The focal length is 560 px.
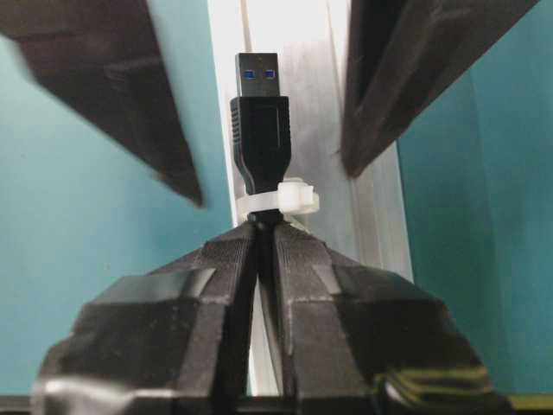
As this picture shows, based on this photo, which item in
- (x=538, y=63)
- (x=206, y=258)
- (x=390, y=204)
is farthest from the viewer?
(x=538, y=63)

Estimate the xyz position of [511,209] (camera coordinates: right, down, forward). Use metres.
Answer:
(0.096, -0.003, 0.226)

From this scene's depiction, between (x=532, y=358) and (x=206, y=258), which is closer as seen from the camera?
(x=206, y=258)

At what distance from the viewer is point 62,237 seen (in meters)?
0.212

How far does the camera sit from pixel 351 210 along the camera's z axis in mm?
205

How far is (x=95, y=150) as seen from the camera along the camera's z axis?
0.214 metres

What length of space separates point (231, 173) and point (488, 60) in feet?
0.374

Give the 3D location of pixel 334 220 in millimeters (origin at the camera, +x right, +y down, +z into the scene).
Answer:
(23, 2, 204)

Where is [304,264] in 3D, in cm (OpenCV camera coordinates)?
(0.6, 0.9, 11.0)

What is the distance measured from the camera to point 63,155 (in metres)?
0.213

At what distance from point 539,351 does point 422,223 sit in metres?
0.070

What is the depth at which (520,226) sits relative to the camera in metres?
0.226

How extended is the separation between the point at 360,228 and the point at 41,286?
121 millimetres

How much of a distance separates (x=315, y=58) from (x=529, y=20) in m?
0.095

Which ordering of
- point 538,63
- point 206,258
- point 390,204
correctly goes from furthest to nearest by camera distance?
point 538,63
point 390,204
point 206,258

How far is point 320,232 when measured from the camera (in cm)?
20.4

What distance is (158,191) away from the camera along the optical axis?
0.215m

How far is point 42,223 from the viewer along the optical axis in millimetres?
212

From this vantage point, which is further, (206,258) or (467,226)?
(467,226)

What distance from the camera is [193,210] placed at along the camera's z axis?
0.216m

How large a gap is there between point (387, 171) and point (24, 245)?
138mm

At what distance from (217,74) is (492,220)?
12.3 centimetres
